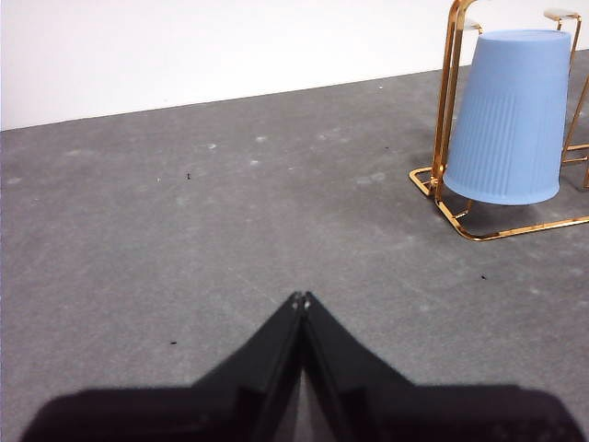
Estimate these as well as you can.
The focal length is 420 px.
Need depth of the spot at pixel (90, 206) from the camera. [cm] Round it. 43 centimeters
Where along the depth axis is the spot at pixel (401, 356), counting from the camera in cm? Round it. 25 centimeters
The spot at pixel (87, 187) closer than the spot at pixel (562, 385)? No
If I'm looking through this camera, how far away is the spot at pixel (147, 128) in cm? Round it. 61 centimeters
